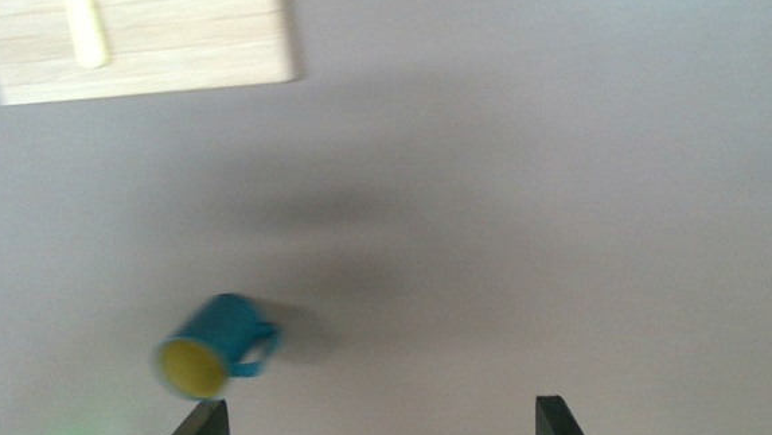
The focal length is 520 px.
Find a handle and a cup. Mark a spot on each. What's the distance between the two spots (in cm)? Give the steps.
Handle: pixel (86, 31), depth ≈ 51.7 cm
Cup: pixel (203, 354), depth ≈ 53.9 cm
Difference across the image ≈ 34.7 cm
Depth difference = 53.9 - 51.7 = 2.2 cm
Straight-line distance = √(difference across the image² + depth difference²) = √(34.7² + 2.2²) = 34.8 cm
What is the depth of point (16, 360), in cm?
72.4
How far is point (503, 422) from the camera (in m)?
0.622
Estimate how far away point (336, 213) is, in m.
0.561
